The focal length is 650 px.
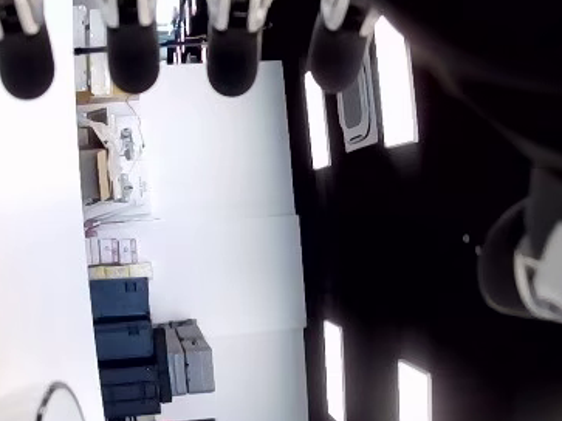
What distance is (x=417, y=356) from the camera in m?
3.371

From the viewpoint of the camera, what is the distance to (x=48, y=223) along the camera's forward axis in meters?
0.407

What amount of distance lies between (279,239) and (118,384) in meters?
1.561

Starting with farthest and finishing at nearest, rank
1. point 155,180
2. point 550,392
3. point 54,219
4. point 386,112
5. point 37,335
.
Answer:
point 155,180
point 386,112
point 550,392
point 54,219
point 37,335

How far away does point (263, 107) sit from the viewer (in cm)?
446.0

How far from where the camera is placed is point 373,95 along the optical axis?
3.589 meters

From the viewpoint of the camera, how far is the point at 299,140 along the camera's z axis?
4.488 metres

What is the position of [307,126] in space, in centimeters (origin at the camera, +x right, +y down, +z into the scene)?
(18.1, -57.3, 438.0)

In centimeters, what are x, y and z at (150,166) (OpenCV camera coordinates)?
(-86.0, -30.1, 427.0)

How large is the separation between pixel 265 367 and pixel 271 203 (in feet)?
3.769

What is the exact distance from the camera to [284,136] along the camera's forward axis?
177.80 inches

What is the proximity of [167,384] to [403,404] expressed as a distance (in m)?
1.363

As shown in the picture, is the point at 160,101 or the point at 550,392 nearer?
the point at 550,392

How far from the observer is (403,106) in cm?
334.7

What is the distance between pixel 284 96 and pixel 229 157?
1.911ft

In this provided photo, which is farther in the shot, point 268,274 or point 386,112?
point 268,274

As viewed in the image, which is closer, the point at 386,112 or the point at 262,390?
the point at 386,112

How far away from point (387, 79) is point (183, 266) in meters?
1.878

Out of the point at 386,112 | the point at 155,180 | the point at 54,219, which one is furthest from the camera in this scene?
the point at 155,180

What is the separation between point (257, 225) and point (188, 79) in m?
1.109

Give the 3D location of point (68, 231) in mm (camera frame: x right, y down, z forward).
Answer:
(-175, 16, 518)

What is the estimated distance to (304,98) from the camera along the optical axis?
172.22 inches

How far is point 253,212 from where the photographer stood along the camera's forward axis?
446.6 cm
